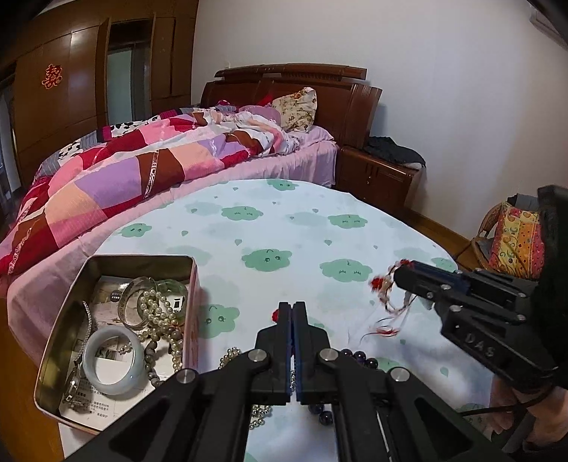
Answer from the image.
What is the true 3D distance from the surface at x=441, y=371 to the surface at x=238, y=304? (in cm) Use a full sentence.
The distance of the surface at x=441, y=371 from the surface at x=238, y=304 is about 24.1 centimeters.
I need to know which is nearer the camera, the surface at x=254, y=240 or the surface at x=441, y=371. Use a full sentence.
The surface at x=254, y=240 and the surface at x=441, y=371 differ in depth, and the closer of them is the surface at x=441, y=371.
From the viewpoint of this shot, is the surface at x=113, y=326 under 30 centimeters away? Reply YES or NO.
YES
